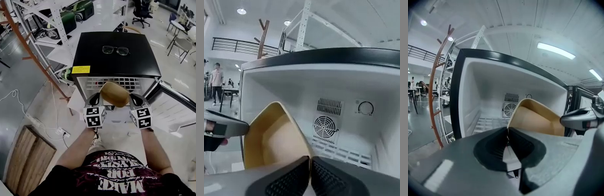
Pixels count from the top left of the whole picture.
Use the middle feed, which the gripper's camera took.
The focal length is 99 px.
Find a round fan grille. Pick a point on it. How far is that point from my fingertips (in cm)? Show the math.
Where the fingertips would meet: at (307, 155), depth ≈ 10.7 cm
Round fan grille: at (325, 127), depth ≈ 34.3 cm
Ahead = object depth − fingertip depth = 34.3 − 10.7 = 23.6 cm
Right of the fingertips ≈ 5.0 cm
Down from the fingertips ≈ 1.3 cm
Total distance = √(ahead² + right² + down²) = √(23.6² + 5.0² + 1.3²) = 24.2 cm
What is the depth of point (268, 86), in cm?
31.2
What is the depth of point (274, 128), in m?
0.176
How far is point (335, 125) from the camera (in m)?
0.330
